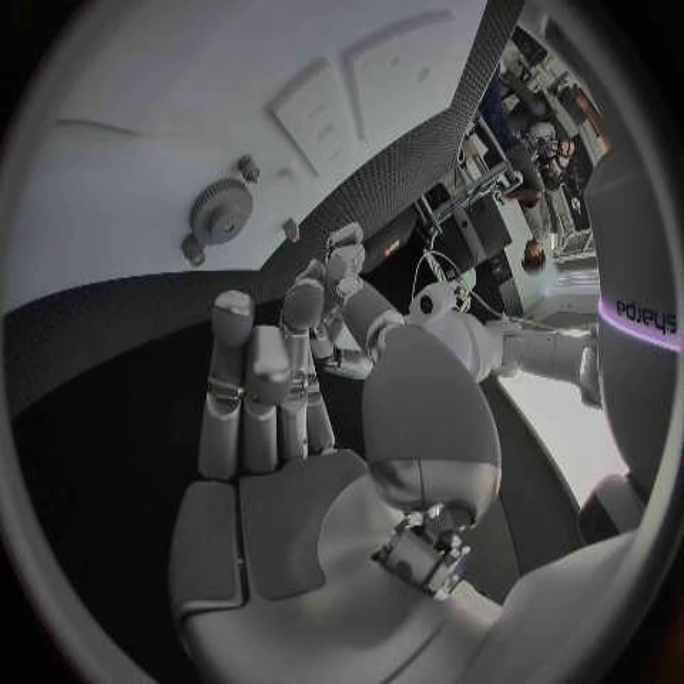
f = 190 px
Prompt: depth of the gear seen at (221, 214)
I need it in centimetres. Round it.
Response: Around 13 cm.

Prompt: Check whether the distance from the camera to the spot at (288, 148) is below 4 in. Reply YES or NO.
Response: NO.

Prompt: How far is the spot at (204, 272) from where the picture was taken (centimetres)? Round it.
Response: 21 cm or so.

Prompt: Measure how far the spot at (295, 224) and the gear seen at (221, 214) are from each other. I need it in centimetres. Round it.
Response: About 13 cm apart.

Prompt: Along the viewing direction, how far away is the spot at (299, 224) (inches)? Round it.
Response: About 11 in.

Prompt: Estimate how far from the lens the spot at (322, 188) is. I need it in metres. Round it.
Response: The depth is 0.23 m.

